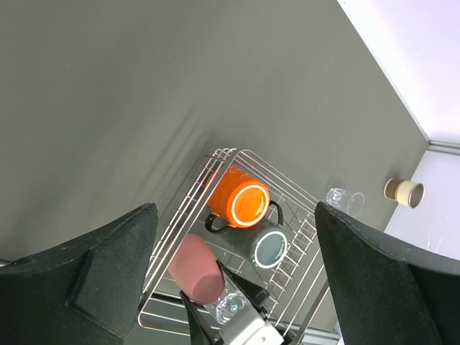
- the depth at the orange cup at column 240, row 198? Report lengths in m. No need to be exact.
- 0.44 m
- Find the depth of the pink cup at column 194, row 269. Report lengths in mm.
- 399 mm
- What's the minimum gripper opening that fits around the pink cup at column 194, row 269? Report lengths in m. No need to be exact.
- 0.07 m
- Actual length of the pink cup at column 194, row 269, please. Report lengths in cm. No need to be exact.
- 10 cm
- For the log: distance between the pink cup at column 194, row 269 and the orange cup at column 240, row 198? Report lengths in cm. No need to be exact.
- 13 cm
